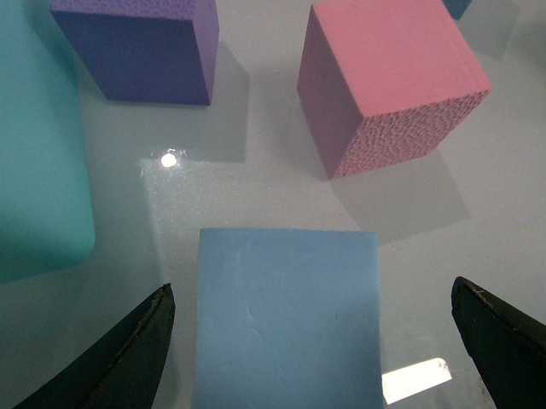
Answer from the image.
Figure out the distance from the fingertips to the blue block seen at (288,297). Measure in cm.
0.8 centimeters.
